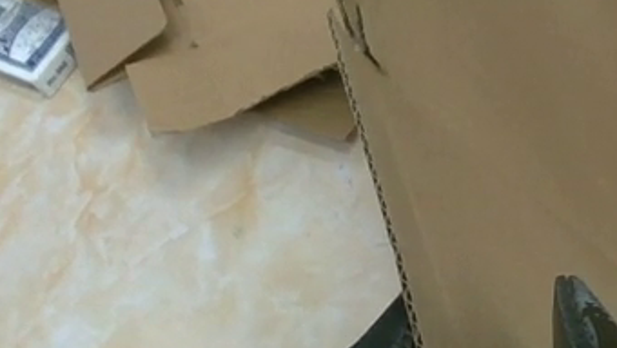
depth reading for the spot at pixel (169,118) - 43.6 cm
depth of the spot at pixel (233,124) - 48.5 cm
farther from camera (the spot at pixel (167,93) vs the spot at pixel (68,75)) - The spot at pixel (68,75)
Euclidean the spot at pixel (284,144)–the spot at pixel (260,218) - 4.7 cm
